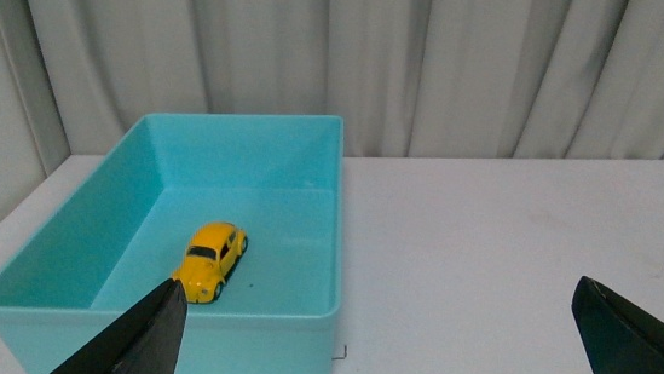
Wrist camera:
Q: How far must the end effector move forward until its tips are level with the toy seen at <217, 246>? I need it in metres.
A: about 0.267 m
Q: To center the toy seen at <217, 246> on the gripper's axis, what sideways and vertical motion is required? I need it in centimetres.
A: left: 10.8 cm, down: 19.6 cm
